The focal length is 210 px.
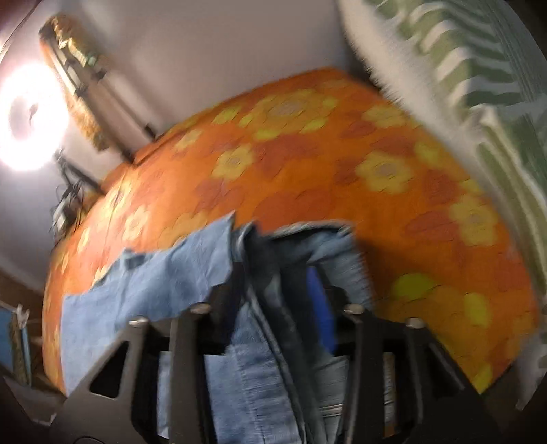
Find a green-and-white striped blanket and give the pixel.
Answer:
(479, 85)

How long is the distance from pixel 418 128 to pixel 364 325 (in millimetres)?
301

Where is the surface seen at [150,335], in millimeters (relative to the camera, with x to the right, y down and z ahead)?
(-47, 46, 61)

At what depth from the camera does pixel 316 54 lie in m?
0.401

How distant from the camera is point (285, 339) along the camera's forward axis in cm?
13.3

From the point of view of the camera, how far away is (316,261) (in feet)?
0.493

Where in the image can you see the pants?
(164,280)

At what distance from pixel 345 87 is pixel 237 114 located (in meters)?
0.225

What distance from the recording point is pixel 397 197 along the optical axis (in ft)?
0.644

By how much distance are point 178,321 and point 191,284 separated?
11.1cm

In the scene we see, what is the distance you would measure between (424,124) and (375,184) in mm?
168

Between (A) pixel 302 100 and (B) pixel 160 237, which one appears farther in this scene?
(A) pixel 302 100

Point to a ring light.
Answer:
(31,116)

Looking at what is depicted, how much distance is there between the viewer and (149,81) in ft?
1.158

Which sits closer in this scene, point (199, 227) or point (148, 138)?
point (199, 227)

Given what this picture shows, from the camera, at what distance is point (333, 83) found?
0.366 metres

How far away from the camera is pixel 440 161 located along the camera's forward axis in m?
0.201

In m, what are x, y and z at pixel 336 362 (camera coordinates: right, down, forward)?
(0.043, 0.103, 0.119)

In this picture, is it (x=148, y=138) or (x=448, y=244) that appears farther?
(x=148, y=138)

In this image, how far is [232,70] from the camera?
1.312 feet
